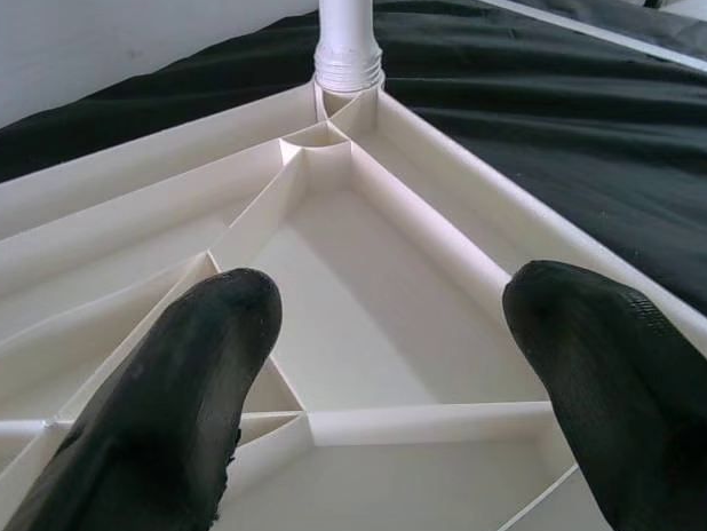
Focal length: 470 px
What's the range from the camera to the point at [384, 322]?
22 cm.
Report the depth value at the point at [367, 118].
29 cm.
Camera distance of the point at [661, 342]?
6 cm.
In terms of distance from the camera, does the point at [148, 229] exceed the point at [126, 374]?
Yes.
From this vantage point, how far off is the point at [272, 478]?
16 cm.
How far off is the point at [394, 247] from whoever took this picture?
25 cm.
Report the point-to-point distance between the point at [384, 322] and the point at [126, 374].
16 cm.
